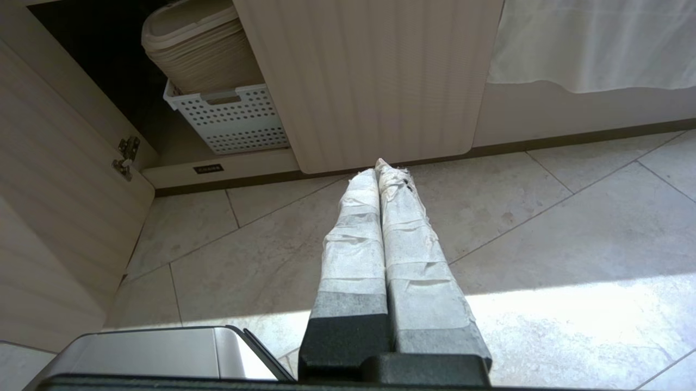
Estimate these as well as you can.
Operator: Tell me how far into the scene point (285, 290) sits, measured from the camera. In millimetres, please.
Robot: Close to 757mm.
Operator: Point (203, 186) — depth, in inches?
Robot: 36.8in.
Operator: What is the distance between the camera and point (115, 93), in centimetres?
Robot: 98.4cm, roughly.
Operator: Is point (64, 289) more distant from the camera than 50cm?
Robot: Yes
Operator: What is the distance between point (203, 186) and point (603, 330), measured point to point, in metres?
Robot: Straight line: 0.948m.
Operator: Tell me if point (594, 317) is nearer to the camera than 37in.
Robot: Yes
